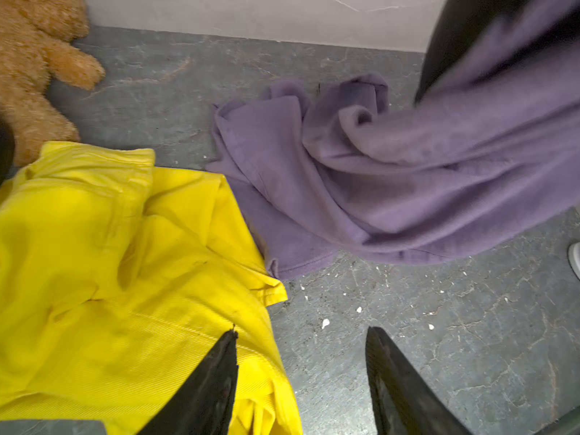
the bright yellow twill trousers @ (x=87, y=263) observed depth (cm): 21
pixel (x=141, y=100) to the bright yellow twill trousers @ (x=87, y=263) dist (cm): 29
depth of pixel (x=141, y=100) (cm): 39
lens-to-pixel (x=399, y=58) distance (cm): 56
